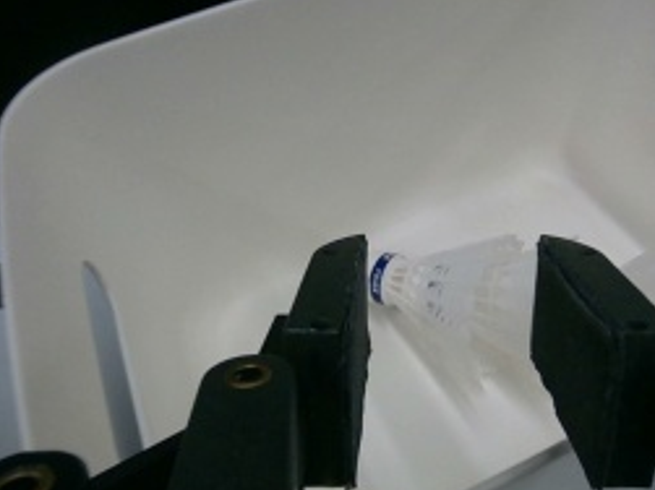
The distance between the lens and the point at x=523, y=181 is 32.1 cm.
The point at x=319, y=376 and the point at x=210, y=92 are 17.3 cm apart.
The point at x=210, y=92 appears at a camera distance of 22.5 cm.
The extra depth of the point at x=108, y=254 over the point at x=32, y=306 is 7.1 cm.
Between the point at x=181, y=269 and the point at x=332, y=462, the one that lies farther from the camera is the point at x=181, y=269.
The point at x=523, y=181 lies at a distance from the point at x=332, y=462 of about 27.5 cm.
The distance between the lens and the point at x=319, y=376 is 7.6 cm.
